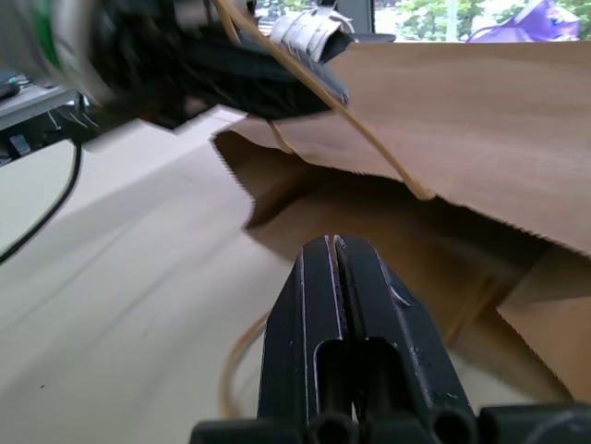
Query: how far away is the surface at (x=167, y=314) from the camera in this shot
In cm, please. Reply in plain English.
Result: 21.5 centimeters or so.
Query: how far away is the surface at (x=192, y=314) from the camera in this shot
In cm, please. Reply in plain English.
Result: 21.1 centimeters or so.
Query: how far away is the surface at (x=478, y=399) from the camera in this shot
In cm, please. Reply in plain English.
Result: 14.5 centimeters or so.
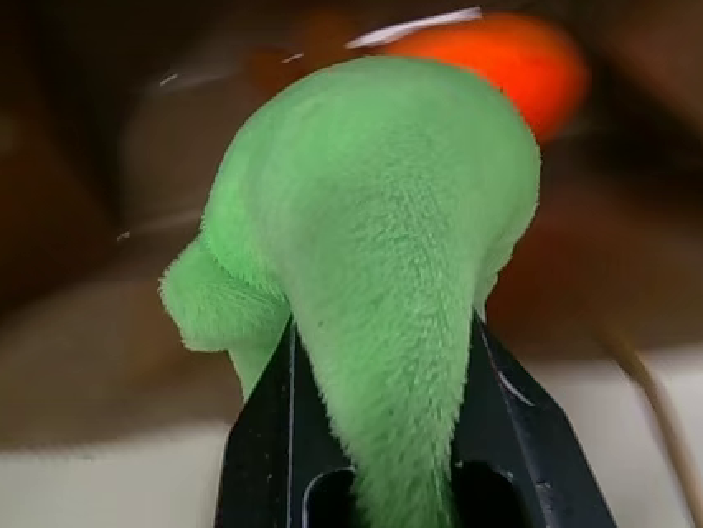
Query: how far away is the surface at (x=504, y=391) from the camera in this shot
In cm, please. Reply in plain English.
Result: 6.8 centimeters or so.
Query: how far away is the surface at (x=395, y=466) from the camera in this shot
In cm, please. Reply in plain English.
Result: 6.2 centimeters or so.
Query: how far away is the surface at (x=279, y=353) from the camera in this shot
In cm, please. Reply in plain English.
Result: 7.5 centimeters or so.
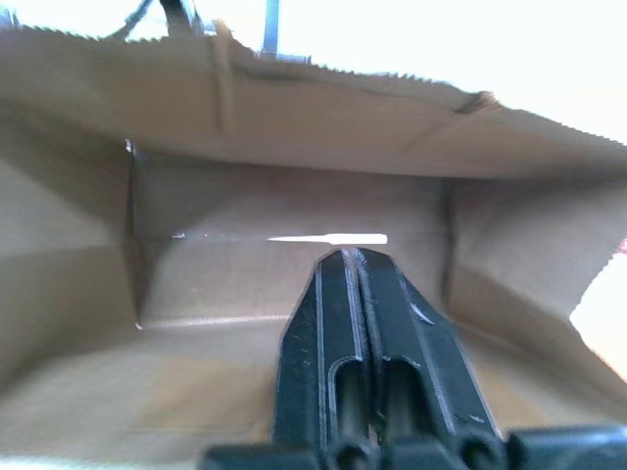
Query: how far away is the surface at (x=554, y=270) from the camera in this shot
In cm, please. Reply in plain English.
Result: 15.2 centimeters or so.
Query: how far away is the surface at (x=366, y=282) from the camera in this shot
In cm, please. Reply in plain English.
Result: 7.5 centimeters or so.
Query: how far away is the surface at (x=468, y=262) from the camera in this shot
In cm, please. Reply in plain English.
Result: 21.9 centimeters or so.
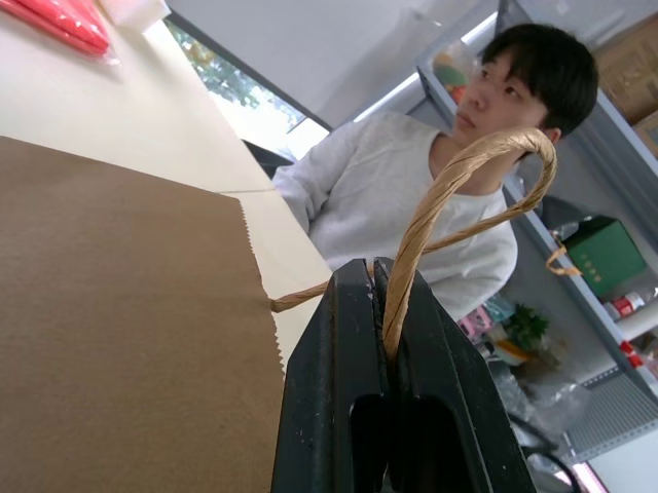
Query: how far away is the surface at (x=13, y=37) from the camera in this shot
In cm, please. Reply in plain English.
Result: 33.4 centimeters or so.
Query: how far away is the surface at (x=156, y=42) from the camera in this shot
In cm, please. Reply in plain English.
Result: 58.8 centimeters or so.
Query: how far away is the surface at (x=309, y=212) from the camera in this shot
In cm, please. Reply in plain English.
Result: 90.4 centimeters or so.
